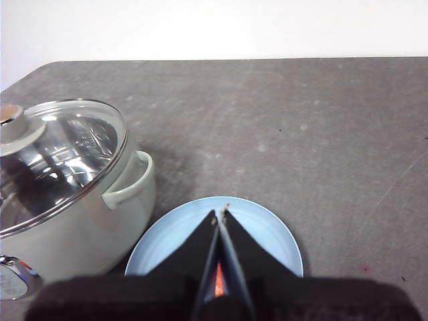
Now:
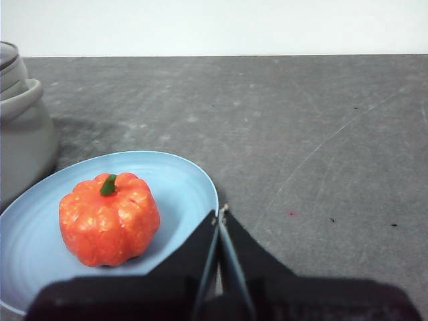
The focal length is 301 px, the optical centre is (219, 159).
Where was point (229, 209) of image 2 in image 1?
[308, 260]
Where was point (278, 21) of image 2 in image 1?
[344, 23]
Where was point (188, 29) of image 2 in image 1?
[249, 33]
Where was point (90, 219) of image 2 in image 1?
hidden
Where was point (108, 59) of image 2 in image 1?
[170, 63]
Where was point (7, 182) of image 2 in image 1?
[129, 235]
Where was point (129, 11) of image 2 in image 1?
[190, 17]
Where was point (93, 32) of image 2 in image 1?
[156, 38]
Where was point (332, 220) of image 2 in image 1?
[403, 279]
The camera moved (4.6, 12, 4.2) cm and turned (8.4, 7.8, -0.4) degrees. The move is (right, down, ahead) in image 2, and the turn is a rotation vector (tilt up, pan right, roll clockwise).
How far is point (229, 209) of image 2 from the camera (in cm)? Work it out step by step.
Match in image 1: (308, 260)
Lens distortion: small
Corrected for the turn = (308, 260) rotated by (-8.4, -7.8, 0.4) degrees = (268, 308)
Parallax in y = 308 - 209 = 99 px
Pixels from centre = 308 - 159 = 149 px
Depth = (focal length × move down - pixels from centre × move ahead) / parallax = (301 × 12 - 149 × 4.2) / 99 = (3612 - 625.8) / 99 = 2986.2 / 99 = 30.2 cm
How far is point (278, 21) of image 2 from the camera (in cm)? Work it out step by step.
Match in image 1: (344, 23)
Lens distortion: small
Corrected for the turn = (344, 23) rotated by (-8.4, -7.8, 0.4) degrees = (294, 78)
Parallax in y = 78 - 21 = 57 px
Pixels from centre = 78 - 159 = -81 px
Depth = (focal length × move down - pixels from centre × move ahead) / parallax = (301 × 12 - (-81) × 4.2) / 57 = (3612 - (-340.2)) / 57 = 3952.2 / 57 = 69.3 cm
